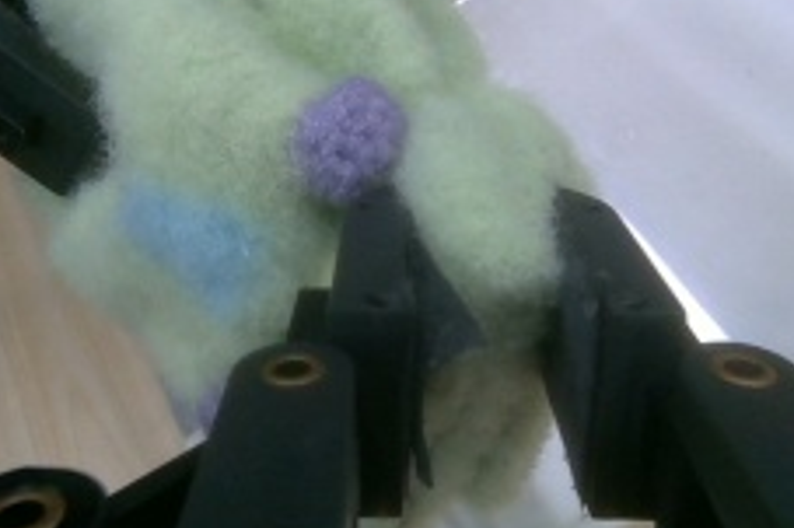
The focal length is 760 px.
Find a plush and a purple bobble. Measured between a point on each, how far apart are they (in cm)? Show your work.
Plush: pixel (292, 75), depth ~ 9.1 cm
Purple bobble: pixel (355, 120), depth ~ 8.8 cm
Gap across the image ~ 1.0 cm
Depth gap = 9.1 - 8.8 = 0.3 cm
Total distance = sqrt(gap across the image**2 + depth gap**2) = sqrt(1.0**2 + 0.3**2) = 1.0 cm
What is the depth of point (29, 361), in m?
0.30
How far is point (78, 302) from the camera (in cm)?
30.3
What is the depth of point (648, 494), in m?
0.08
